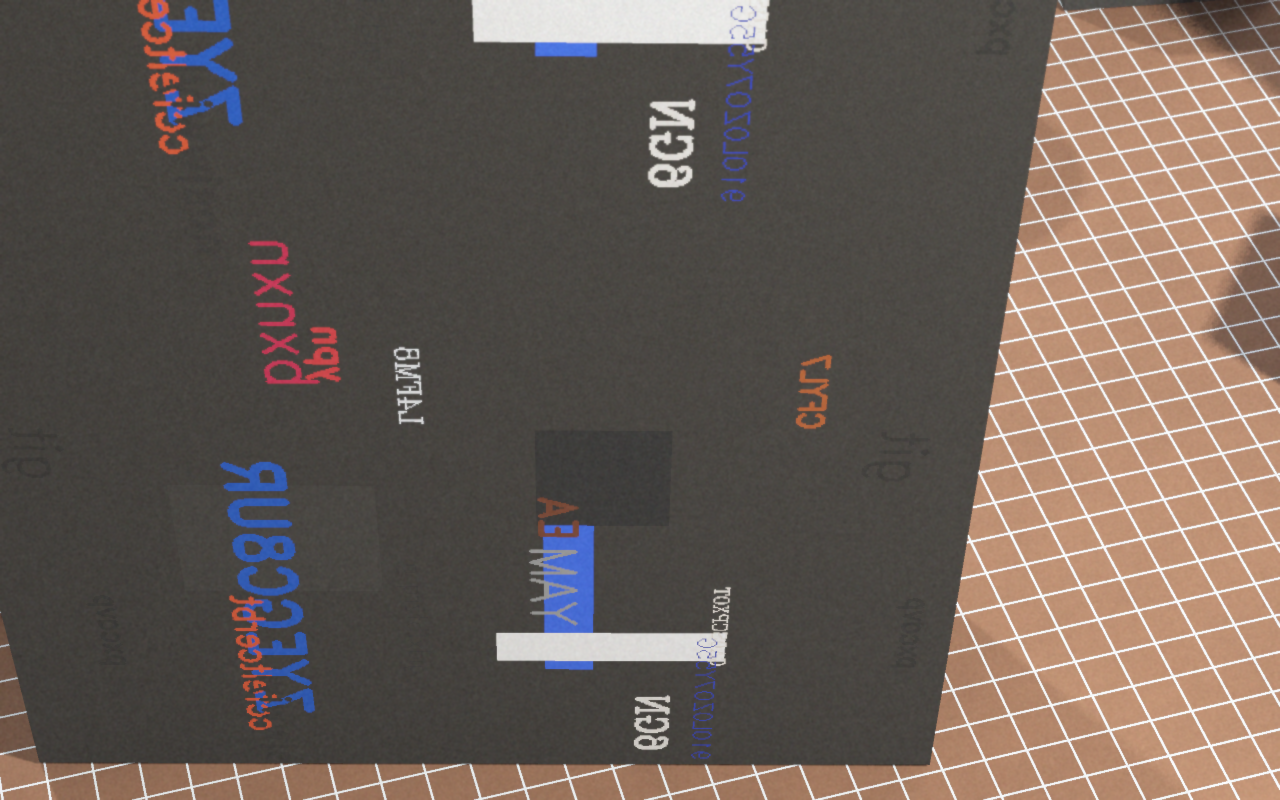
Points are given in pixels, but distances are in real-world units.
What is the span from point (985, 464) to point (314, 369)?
229mm

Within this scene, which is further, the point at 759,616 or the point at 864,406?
the point at 759,616

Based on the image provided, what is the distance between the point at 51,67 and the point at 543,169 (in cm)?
9.0

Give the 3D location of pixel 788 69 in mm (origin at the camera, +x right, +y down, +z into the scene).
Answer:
(26, -59, 466)

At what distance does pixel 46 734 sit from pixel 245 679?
0.173 feet

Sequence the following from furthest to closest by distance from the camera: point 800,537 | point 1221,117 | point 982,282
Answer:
point 1221,117, point 800,537, point 982,282

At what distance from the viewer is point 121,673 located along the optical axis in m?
0.593

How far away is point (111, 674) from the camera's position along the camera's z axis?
1.946 ft

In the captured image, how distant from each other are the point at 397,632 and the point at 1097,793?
17.0 centimetres

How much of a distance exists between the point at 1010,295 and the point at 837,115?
267 mm

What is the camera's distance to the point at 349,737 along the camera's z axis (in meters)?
0.611

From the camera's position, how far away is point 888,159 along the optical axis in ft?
1.581

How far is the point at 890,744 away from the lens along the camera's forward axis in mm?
615

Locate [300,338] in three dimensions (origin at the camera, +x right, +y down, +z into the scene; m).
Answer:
(-0.067, -0.012, 0.515)

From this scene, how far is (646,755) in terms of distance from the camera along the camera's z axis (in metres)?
0.618

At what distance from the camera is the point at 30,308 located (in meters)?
0.508

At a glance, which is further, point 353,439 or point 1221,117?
point 1221,117

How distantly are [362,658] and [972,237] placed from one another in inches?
7.07

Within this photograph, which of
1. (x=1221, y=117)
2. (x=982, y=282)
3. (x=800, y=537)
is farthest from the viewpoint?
(x=1221, y=117)

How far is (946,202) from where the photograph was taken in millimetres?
490

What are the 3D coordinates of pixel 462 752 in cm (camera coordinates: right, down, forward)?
(-4.2, 8.3, 61.6)

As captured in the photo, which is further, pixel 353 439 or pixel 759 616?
pixel 759 616

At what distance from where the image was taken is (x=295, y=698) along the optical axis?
60.0cm
